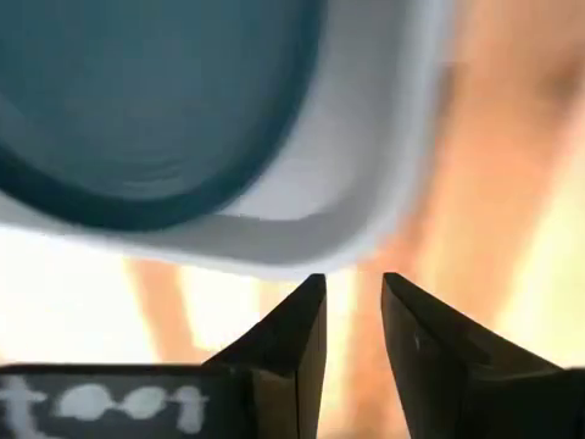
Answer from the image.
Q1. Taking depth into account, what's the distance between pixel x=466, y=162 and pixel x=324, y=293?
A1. 95 millimeters

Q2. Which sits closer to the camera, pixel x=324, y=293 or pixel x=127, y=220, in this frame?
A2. pixel x=324, y=293

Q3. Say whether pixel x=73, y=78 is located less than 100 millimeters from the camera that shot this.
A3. nope

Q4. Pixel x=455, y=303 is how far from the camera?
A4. 195 millimeters

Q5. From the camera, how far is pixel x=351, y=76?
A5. 146 millimeters

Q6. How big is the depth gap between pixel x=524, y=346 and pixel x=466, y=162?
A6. 42 millimeters

